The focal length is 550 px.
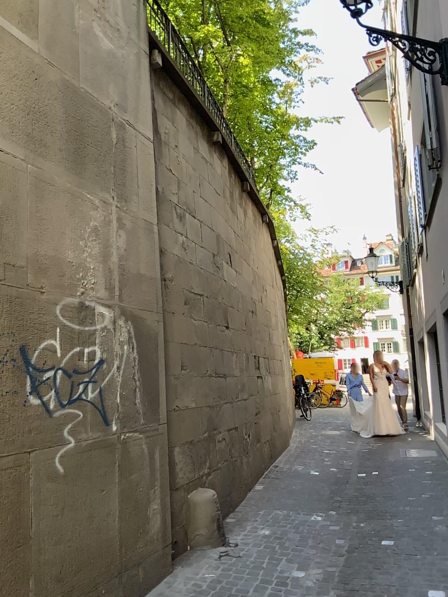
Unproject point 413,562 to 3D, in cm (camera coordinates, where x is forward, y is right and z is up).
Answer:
(424, 145, -202)

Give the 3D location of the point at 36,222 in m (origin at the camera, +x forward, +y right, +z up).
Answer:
(3.19, -1.10, 0.45)

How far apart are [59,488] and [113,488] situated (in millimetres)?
574

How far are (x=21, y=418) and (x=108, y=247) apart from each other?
141 cm

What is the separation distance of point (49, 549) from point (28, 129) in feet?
7.88

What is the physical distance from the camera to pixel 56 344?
325 cm

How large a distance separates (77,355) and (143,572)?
168cm

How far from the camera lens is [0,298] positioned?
2.87m

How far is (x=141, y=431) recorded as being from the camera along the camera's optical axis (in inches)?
161

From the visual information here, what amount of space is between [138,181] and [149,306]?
101cm

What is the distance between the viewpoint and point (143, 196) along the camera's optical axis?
14.5ft

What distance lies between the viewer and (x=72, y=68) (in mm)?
3710

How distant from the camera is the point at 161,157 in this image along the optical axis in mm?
4910

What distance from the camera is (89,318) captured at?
3.59 meters

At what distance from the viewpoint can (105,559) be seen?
3476 mm

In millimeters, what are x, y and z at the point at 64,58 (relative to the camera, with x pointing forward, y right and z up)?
(3638, -1074, 1621)

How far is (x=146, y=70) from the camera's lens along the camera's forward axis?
4.80 m
